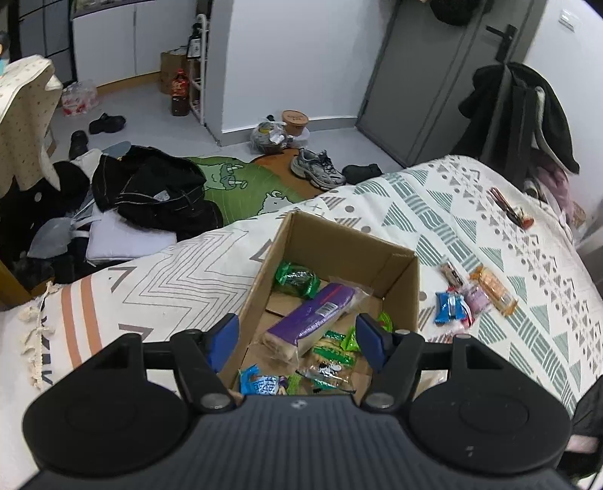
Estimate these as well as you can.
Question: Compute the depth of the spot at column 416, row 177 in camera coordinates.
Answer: Maybe 55.9 cm.

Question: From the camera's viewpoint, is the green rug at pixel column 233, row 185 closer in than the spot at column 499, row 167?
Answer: Nope

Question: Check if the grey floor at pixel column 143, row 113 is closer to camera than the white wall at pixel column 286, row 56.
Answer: Nope

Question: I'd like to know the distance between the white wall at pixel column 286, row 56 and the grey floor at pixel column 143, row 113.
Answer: Roughly 95.9 cm in a straight line.

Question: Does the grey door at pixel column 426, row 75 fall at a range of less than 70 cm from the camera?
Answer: Nope

